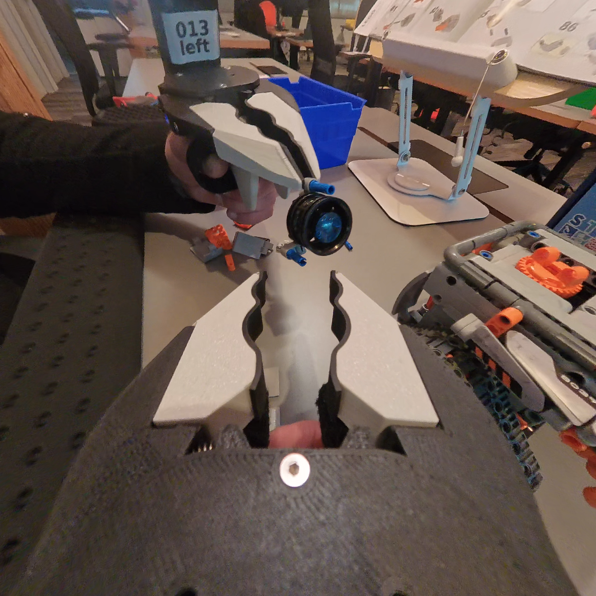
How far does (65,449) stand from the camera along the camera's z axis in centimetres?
15.2

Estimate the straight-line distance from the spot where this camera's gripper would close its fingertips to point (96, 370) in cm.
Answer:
16.7

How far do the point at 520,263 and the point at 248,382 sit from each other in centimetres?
16.3

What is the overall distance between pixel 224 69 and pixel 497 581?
29.8 centimetres

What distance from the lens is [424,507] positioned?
45 millimetres

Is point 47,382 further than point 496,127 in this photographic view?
No

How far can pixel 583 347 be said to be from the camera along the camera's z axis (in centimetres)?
10.3

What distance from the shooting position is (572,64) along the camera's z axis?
0.687ft

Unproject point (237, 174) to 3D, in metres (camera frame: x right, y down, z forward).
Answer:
(-0.046, -0.092, 0.187)

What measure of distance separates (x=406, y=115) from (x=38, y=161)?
506 millimetres

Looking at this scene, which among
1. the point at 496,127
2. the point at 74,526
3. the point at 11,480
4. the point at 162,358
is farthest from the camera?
the point at 496,127

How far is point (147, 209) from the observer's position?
12.20 inches

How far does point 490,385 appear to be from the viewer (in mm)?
138

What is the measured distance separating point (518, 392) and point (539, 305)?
0.136 ft

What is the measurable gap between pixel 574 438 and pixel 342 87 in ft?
9.990

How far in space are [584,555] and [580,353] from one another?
5.69 inches

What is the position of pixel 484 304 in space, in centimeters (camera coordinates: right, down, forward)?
(9.7, 0.3, 13.0)

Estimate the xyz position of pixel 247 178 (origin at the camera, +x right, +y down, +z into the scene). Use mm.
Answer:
(-35, -83, 172)

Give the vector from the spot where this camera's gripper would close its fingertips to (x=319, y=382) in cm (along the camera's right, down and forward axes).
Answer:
(1.7, 8.5, 5.5)

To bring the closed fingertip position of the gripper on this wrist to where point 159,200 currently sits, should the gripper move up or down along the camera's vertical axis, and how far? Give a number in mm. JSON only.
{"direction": "up", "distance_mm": 102}

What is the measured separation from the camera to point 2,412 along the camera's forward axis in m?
0.164

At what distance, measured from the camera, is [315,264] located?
302 mm

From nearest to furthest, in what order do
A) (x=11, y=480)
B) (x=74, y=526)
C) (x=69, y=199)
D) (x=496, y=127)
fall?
(x=74, y=526) → (x=11, y=480) → (x=69, y=199) → (x=496, y=127)

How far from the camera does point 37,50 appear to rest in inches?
127.79

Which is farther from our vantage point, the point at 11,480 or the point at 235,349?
the point at 11,480

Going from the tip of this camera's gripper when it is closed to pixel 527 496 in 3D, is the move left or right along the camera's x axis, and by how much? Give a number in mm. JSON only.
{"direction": "right", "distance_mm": 45}
